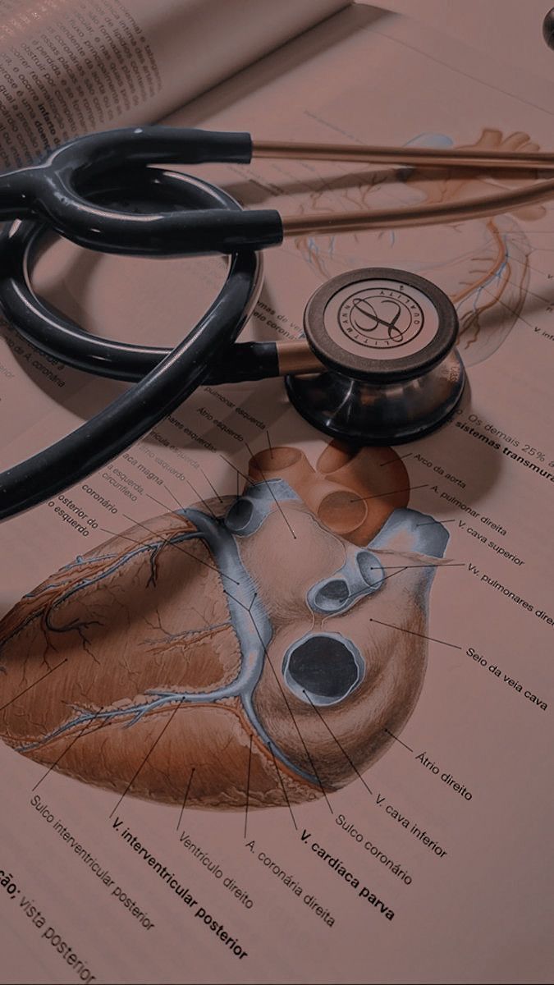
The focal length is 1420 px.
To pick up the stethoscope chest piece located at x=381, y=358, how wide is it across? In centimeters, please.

4.2 cm

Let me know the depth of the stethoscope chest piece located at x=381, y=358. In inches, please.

13.1 in

